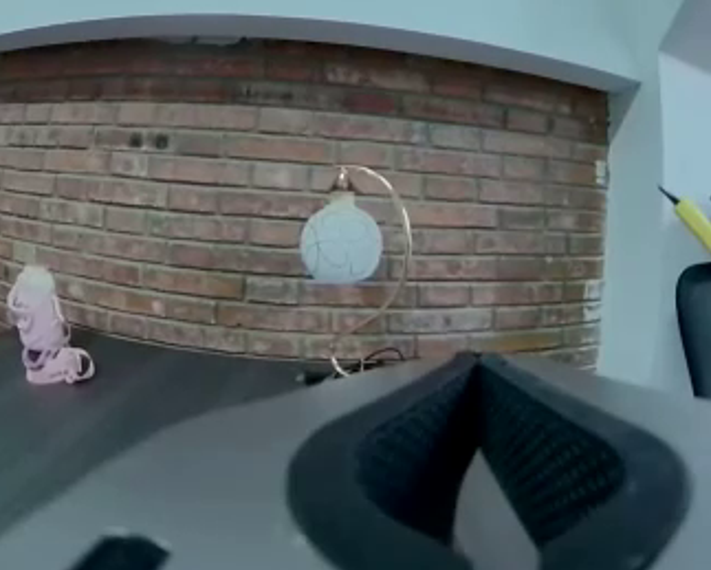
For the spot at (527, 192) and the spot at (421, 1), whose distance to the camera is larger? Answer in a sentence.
The spot at (527, 192) is further.
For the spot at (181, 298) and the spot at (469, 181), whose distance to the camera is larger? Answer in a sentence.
The spot at (181, 298) is further.
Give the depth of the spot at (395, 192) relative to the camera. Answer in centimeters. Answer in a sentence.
That's 67.8 cm.
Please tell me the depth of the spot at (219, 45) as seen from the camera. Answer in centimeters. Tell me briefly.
Maybe 64.2 cm.
